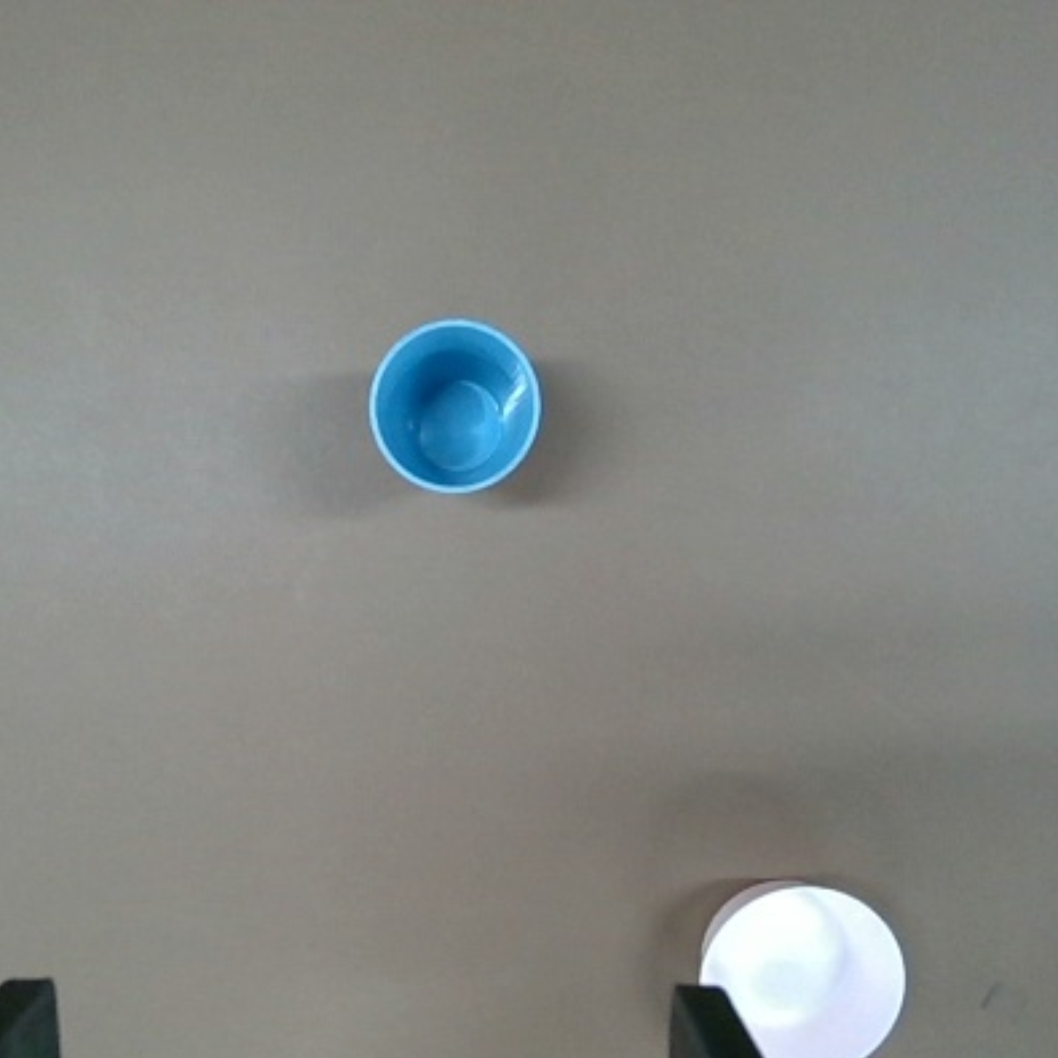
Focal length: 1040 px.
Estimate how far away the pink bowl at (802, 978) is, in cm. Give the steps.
Physical size ~ 12.3 cm
Edges: (745, 892), (872, 1051)
Apparent size = sqrt((872 - 745)**2 + (1051 - 892)**2) = 203 px
Depth = focal length * physical size / apparent size = 1040 * 12.3 / 203 = 63.0 cm
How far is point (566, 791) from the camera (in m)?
0.636
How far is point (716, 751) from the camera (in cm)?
63.0
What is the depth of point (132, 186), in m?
0.599
